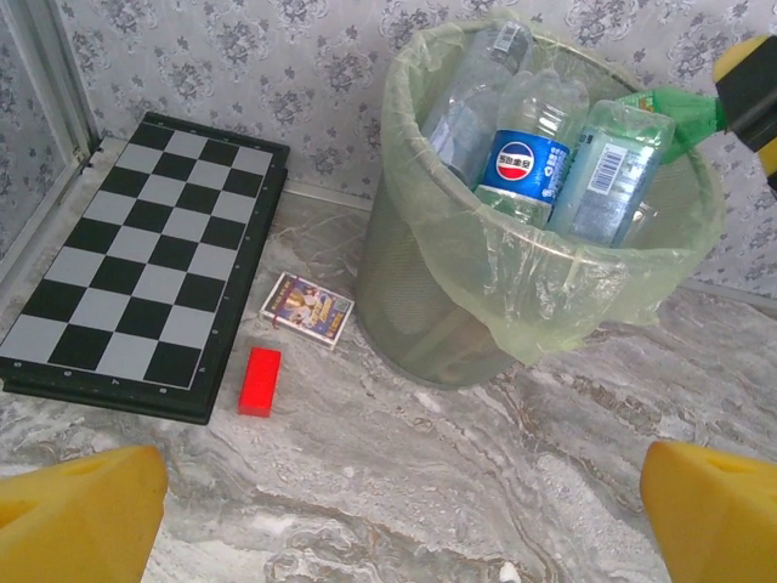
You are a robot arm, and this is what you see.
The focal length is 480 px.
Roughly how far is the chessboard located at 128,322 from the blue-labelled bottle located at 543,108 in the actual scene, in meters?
Best guess: 0.401 meters.
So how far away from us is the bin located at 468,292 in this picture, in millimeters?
Somewhere near 313 millimeters.
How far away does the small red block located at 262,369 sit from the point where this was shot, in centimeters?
Depth: 46.2 centimeters.
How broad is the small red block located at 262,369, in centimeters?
roughly 2.9 centimeters
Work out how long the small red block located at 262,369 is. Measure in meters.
It measures roughly 0.064 meters.
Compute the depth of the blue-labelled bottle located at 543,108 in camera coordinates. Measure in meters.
Looks like 0.337 meters.
